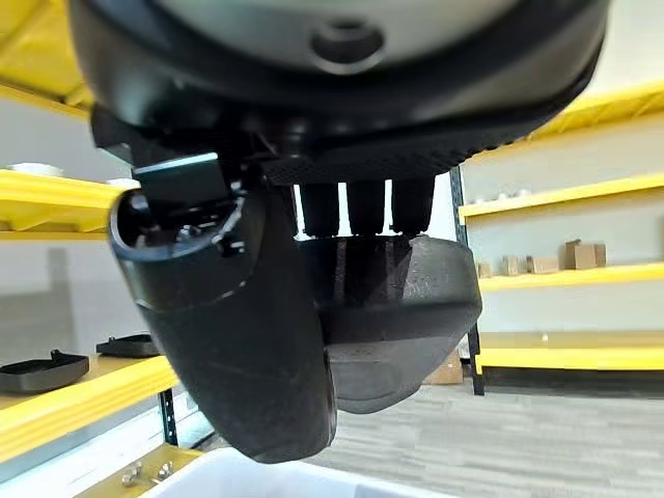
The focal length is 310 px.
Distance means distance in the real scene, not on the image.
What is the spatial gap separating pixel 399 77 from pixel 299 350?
0.183ft

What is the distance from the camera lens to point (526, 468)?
105.9 cm

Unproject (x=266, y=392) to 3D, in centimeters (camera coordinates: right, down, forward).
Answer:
(-1.4, 3.0, 7.1)

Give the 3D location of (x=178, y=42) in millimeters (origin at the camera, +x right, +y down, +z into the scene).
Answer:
(-22, -31, 45)

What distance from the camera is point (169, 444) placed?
3.472 feet

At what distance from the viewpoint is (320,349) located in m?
0.08

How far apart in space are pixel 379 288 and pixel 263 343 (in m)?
0.04

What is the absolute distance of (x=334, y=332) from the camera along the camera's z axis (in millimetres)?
81

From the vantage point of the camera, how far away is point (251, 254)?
0.194 feet

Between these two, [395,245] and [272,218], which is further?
[395,245]

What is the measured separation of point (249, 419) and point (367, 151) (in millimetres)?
66

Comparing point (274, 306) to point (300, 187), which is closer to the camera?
point (274, 306)

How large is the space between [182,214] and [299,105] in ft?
0.10

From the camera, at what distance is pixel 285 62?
47 mm

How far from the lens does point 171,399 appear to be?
1133 millimetres

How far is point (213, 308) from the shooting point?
0.198 feet

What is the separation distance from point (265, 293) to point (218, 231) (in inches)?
0.59

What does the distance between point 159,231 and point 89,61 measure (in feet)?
0.09

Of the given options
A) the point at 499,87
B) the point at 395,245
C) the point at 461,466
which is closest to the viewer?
the point at 499,87

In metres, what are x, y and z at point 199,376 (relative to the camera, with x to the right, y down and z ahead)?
(-0.028, 0.025, 0.067)

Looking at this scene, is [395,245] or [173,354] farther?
[395,245]

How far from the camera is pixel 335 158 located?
2.42 inches

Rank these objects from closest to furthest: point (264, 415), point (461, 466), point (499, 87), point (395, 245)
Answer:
point (499, 87) < point (264, 415) < point (395, 245) < point (461, 466)
